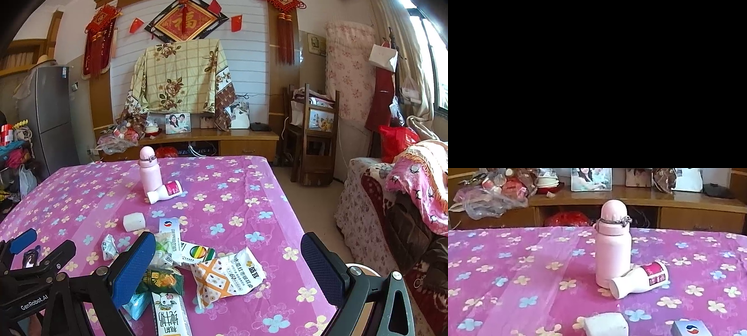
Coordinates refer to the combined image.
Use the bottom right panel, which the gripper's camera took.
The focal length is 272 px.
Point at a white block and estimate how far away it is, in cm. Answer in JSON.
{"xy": [606, 330], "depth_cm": 38.3}
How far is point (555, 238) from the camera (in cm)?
76.1
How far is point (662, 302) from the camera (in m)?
0.496
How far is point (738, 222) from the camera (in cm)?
149.8
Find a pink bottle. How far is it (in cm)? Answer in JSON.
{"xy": [613, 244], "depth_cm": 48.1}
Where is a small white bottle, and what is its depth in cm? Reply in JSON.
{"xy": [641, 279], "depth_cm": 49.6}
